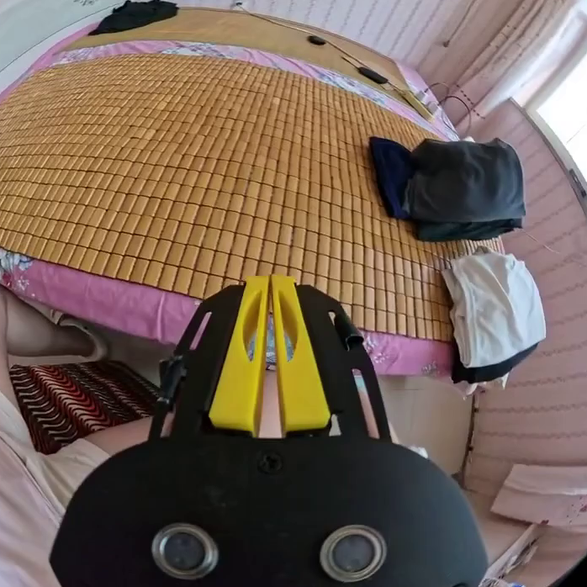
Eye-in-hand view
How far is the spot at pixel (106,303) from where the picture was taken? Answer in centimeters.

28.5 cm.

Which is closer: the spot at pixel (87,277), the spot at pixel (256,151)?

The spot at pixel (87,277).

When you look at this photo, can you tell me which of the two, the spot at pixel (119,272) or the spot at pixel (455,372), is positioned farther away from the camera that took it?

The spot at pixel (455,372).

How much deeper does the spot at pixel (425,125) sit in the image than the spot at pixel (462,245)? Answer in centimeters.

19.4 cm.

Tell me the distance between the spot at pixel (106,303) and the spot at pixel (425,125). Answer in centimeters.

120.0 cm.

